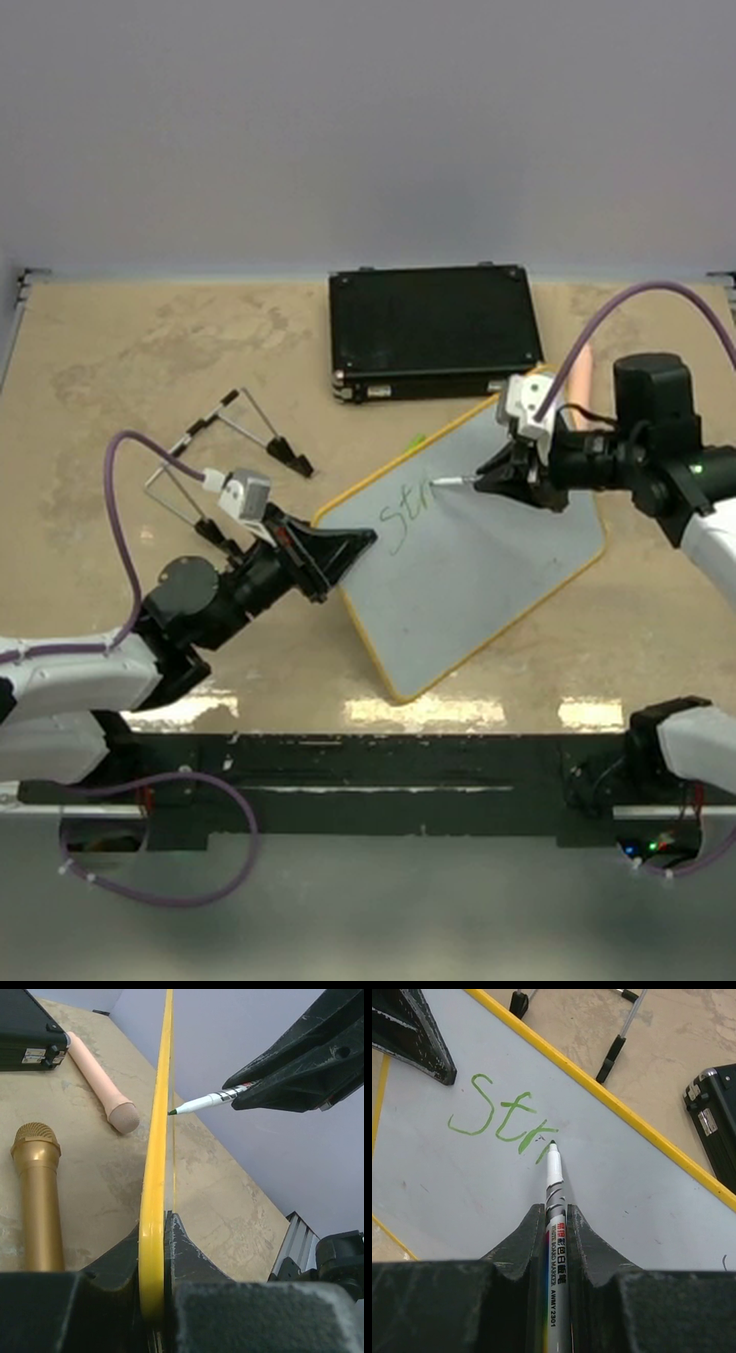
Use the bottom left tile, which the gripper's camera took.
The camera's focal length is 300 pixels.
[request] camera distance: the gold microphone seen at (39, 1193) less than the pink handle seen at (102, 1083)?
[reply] yes
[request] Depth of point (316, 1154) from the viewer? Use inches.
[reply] Estimated at 26.4 in.
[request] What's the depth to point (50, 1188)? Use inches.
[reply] 11.6 in, roughly.
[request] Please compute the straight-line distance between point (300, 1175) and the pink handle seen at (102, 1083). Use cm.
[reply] roughly 48.8 cm
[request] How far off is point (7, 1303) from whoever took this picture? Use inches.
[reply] The depth is 1.4 in.
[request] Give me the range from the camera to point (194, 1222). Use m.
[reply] Its depth is about 0.460 m.
